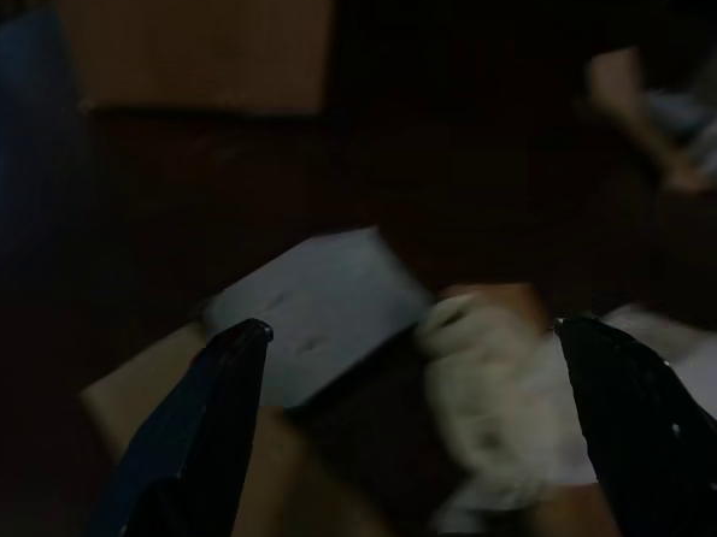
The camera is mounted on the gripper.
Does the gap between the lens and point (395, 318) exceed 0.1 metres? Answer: yes
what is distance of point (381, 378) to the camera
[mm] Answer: Depth: 183 millimetres.
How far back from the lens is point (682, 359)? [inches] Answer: The depth is 7.4 inches.
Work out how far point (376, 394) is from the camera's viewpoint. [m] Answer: It's roughly 0.179 metres from the lens.
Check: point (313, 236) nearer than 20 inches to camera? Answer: yes
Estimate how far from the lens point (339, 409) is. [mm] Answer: 173 millimetres, roughly.
